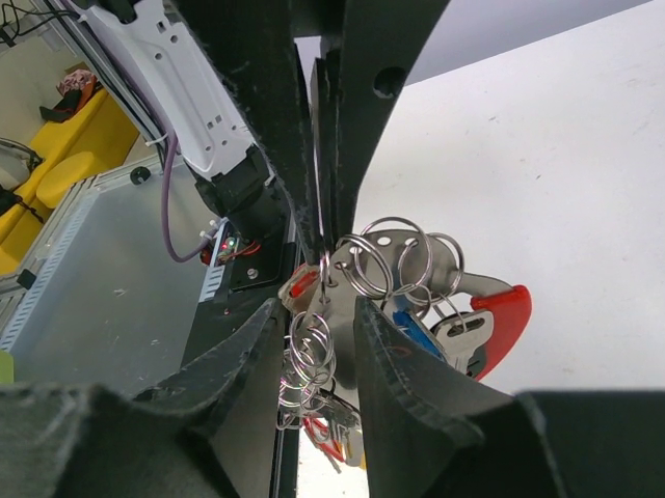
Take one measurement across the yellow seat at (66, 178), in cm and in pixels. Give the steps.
Physical size: about 36.6 cm
Opposite edges: (38, 199), (96, 157)
Size in the image = sqrt((96 - 38)^2 + (199 - 157)^2) = 72 px
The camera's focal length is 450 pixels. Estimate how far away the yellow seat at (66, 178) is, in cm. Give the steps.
Distance from the camera = focal length * physical size / size in the image = 450 * 36.6 / 72 = 228.8 cm
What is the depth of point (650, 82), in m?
0.515
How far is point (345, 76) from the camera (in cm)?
10.0
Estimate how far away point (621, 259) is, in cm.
38.9
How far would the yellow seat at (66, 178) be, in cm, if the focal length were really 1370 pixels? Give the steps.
Distance from the camera = focal length * physical size / size in the image = 1370 * 36.6 / 72 = 696.4 cm
